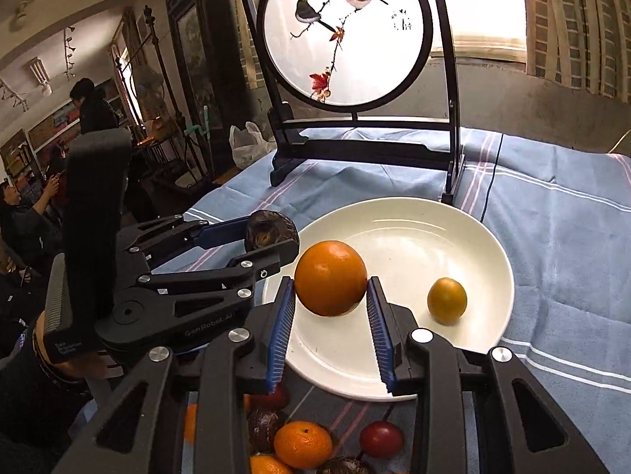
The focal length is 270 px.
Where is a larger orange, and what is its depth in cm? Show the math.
Pixel: (330, 272)
Opposite edges: (330, 240), (330, 316)
Apparent span = 316 - 240 = 76 px
Actual span ≈ 3.3 cm
Distance = focal length × actual span / apparent span = 270 × 3.3 / 76 = 11.7 cm
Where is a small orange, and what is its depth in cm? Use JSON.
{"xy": [301, 443], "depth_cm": 14.1}
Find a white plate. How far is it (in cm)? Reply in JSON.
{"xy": [411, 242], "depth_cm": 32.0}
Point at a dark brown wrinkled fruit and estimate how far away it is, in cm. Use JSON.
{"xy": [264, 424], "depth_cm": 15.8}
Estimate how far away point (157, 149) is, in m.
2.979
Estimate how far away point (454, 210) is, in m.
0.307
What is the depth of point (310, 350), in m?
0.231
